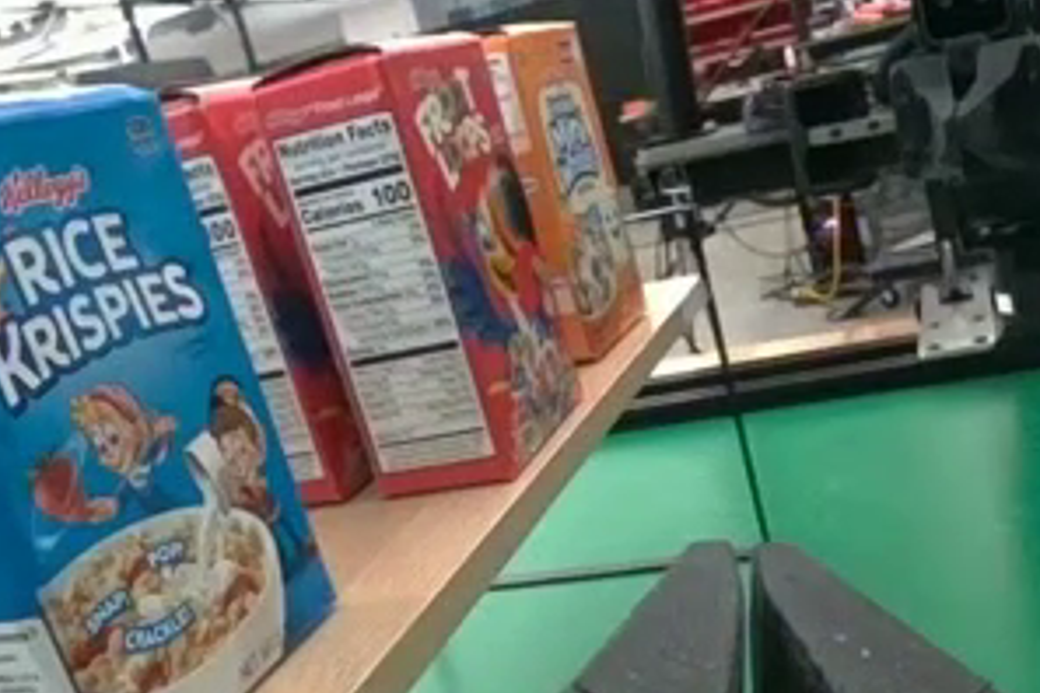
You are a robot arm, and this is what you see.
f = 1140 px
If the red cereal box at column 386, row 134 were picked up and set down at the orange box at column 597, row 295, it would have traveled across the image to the right.
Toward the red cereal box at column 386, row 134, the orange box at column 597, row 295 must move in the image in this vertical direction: up.
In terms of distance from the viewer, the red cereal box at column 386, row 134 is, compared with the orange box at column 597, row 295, closer.
